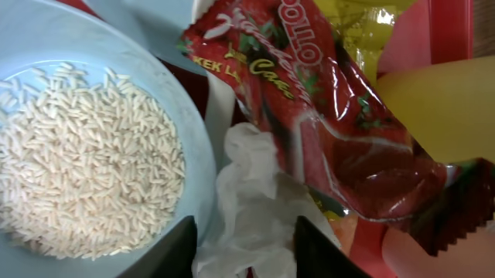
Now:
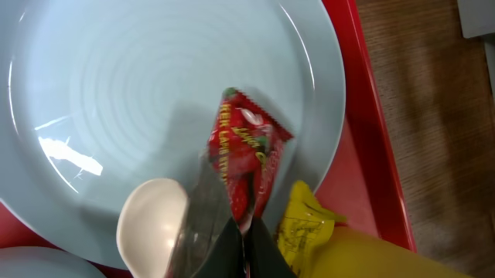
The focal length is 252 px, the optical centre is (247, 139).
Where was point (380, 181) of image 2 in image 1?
[450, 20]
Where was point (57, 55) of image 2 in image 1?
out of view
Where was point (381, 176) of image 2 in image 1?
[452, 14]
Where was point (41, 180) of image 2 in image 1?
out of view
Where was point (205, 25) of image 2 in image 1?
out of view
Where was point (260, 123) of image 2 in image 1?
out of view
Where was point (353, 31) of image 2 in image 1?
out of view
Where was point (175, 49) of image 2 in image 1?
out of view
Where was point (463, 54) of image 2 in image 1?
out of view
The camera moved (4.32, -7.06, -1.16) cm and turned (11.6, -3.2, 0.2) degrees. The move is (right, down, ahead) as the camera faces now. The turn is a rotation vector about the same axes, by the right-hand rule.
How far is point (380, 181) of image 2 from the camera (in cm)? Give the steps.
In image 1: (450, 20)
Lens distortion: small
With the camera's turn undone = (450, 20) rotated by (-11.6, 3.2, -0.2) degrees = (458, 73)
Disparity in y = 73 - 181 = -108 px
Pixels from centre = 73 - 139 = -66 px
Depth = (focal length × move down - pixels from centre × move ahead) / disparity = (252 × (-7.06) - (-66) × (-1.16)) / (-108) = (-1779.12 - 76.56) / (-108) = -1855.68 / (-108) = 17.2 cm
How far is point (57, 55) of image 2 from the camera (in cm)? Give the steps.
In image 1: out of view, so can't triangulate
Depth ≈ 12.8 cm
